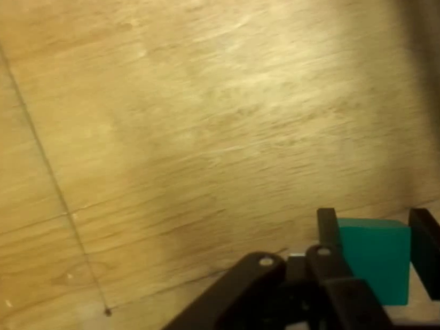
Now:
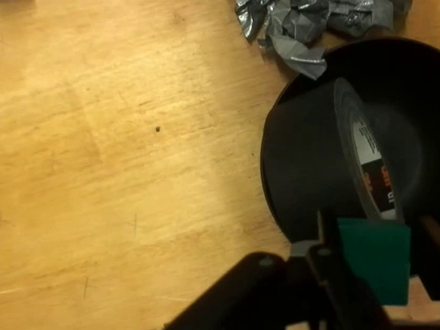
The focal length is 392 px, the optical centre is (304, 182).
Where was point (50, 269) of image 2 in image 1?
[292, 117]
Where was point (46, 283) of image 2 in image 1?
[287, 136]
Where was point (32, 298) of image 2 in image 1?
[268, 159]
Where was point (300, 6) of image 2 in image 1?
out of view
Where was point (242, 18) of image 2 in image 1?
out of view
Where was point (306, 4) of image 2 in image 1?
out of view
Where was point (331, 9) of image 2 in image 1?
out of view
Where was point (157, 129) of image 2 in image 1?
out of view
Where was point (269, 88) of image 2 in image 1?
out of view
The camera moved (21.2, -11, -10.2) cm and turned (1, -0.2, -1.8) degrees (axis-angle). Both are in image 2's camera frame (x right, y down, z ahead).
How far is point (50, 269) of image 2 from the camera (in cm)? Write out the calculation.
In image 1: (292, 117)
Lens distortion: small
Corrected for the turn = (292, 117) rotated by (-1, 0.2, 1.8) degrees = (295, 124)
Disparity in x = 295 − 50 = 245 px
Pixels from centre = 295 − 304 = -9 px
Depth = (focal length × move right − pixels from centre × move ahead) / disparity = (392 × 21.2 − (-9) × (-10.2)) / 245 = (8310.4 − 91.8) / 245 = 8218.6 / 245 = 33.5 cm
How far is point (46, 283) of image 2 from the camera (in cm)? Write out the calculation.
In image 1: (287, 136)
Lens distortion: small
Corrected for the turn = (287, 136) rotated by (-1, 0.2, 1.8) degrees = (290, 142)
Disparity in x = 290 − 46 = 244 px
Pixels from centre = 290 − 304 = -14 px
Depth = (focal length × move right − pixels from centre × move ahead) / disparity = (392 × 21.2 − (-14) × (-10.2)) / 244 = (8310.4 − 142.8) / 244 = 8167.6 / 244 = 33.5 cm
